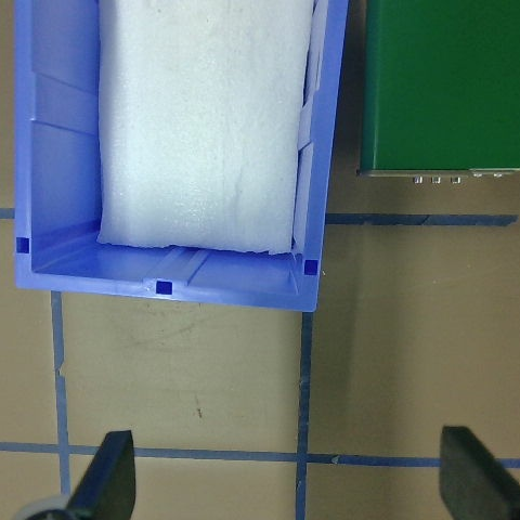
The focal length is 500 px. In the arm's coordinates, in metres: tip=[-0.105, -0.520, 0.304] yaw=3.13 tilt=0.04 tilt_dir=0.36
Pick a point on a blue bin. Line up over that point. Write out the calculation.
Blue bin: pixel (60, 255)
Going straight down, the gripper lands at: (272, 280)
Offset right in the picture ≈ -0.154 m
Offset up in the picture ≈ 0.040 m
Picture right, in the arm's axes = (cos(yaw), sin(yaw)) = (cos(3.13), sin(3.13)) = (-1.000, 0.012)
Picture up, in the arm's axes = (-sin(yaw), cos(yaw)) = (-0.012, -1.000)
Move = offset right × picture right + offset up × picture up = -0.154 × (-1.000, 0.012) + 0.040 × (-0.012, -1.000) = (0.154, -0.042) m
New position = tip + move = (-0.105, -0.520) + (0.154, -0.042) = (0.049, -0.562) m
Length of the move = √(0.154² + (-0.042)²) = 0.160 m
Lined up already (within 0.02 m)? 0.160 ≥ 0.02, so no
